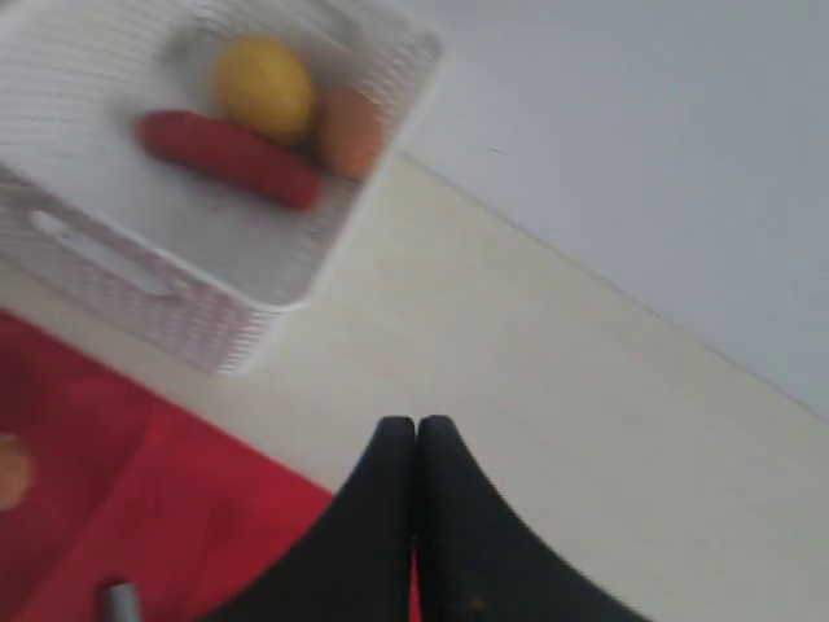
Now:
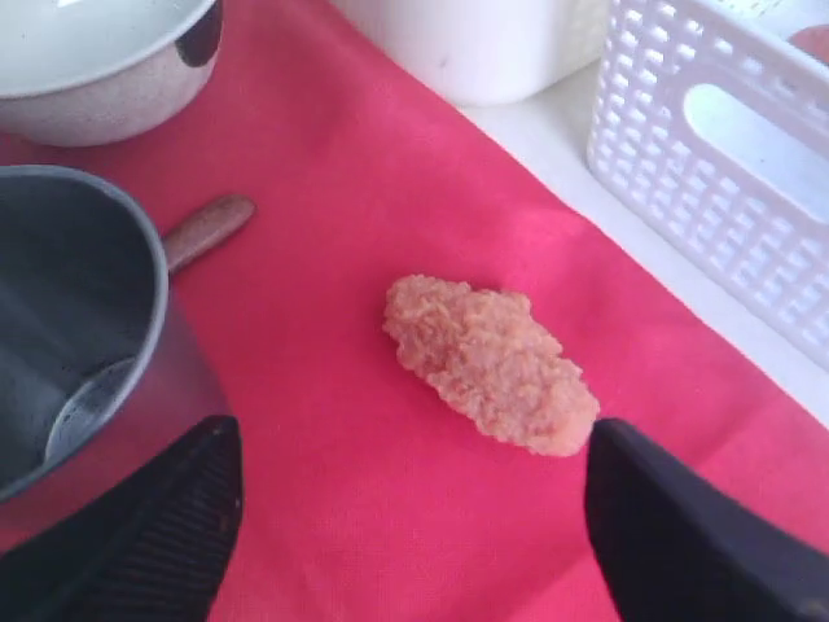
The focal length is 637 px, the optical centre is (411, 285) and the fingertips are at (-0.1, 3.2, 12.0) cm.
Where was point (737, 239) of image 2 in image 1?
[114, 301]
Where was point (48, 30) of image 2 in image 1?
out of view
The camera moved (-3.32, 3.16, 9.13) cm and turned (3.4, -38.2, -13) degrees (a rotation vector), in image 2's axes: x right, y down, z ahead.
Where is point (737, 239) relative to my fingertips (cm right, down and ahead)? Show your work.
Match in image 1: (114, 301)
Lens distortion: small
With the camera's turn undone = (114, 301) rotated by (-3.4, 38.2, 13) degrees = (556, 322)
Parallax in x = 556 − 737 = -181 px
Pixels from centre = 556 − 411 = 145 px
Depth = (focal length × move right − pixels from centre × move ahead) ÷ parallax = (637 × (-3.32) − 145 × 9.13) ÷ (-181) = (-2114.84 − 1323.85) ÷ (-181) = -3438.69 ÷ (-181) = 19.0 cm
Right of the camera = (x − centre x) × depth ÷ focal length = (737 − 411) × 19.0 ÷ 637 = 9.7 cm
Down from the camera = (y − centre y) × depth ÷ focal length = (239 − 285) × 19.0 ÷ 637 = -1.4 cm
Offset = (right, down, depth) − fingertips = (9.7, -1.4, 19.0) − (-0.1, 3.2, 12.0) = (9.8, -4.6, 7.0) cm
Would closing now pinch that exact spot? no
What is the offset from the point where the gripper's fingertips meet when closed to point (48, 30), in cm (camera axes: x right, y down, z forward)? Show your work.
Match in image 1: out of view, so can't triangulate
Depth by eye ≈ 27.8 cm
Right of the camera ≈ -15.7 cm
Down from the camera ≈ -11.0 cm
Offset = (right, down, depth) − fingertips = (-15.7, -11.0, 27.8) − (-0.1, 3.2, 12.0) = (-15.6, -14.2, 15.8) cm
Would closing now pinch that exact spot? no
